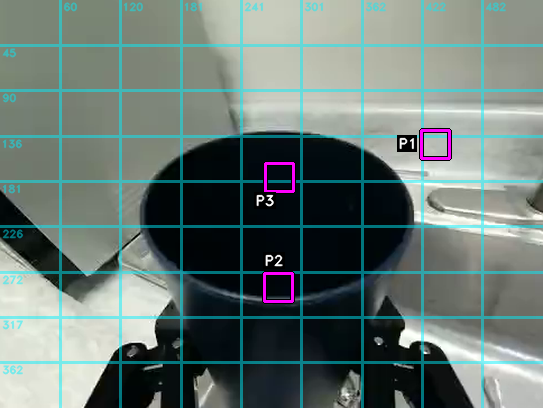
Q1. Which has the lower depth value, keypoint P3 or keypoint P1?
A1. Keypoint P3 is closest.

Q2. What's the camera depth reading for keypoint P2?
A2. Estimated at 16.2 centimeters.

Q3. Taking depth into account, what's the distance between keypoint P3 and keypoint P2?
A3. Around 7.2 centimeters, point to point.

